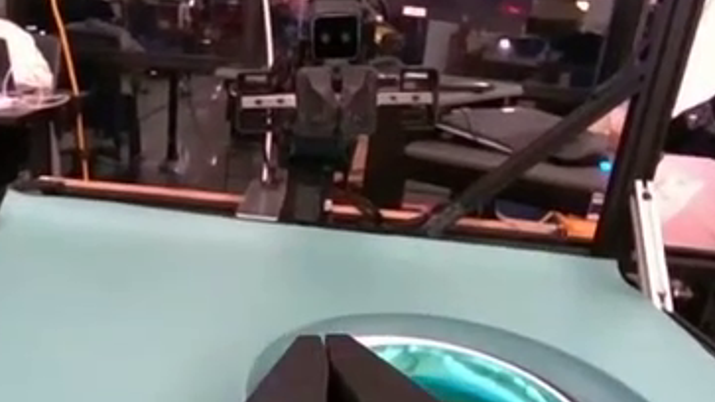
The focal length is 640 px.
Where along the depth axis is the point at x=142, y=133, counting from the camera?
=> Roughly 339.6cm
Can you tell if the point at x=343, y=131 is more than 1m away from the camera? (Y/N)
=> N
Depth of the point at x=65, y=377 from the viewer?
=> Roughly 42.1cm
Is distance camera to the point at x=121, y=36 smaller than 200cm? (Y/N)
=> N
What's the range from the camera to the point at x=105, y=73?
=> Roughly 322.8cm
